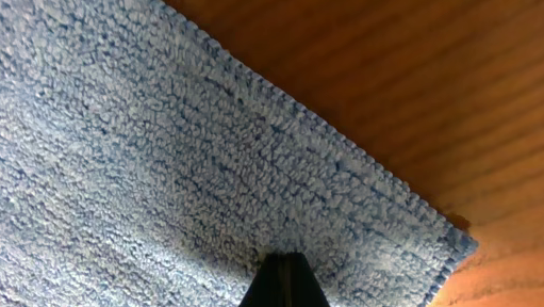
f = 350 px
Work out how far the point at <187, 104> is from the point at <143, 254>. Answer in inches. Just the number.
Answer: 1.9
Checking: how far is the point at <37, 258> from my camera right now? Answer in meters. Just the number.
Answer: 0.107
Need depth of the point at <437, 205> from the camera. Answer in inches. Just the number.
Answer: 3.3
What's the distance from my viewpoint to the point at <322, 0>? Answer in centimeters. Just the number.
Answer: 7.5
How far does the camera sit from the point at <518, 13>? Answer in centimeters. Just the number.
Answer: 6.9
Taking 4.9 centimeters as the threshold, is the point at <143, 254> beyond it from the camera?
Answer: yes
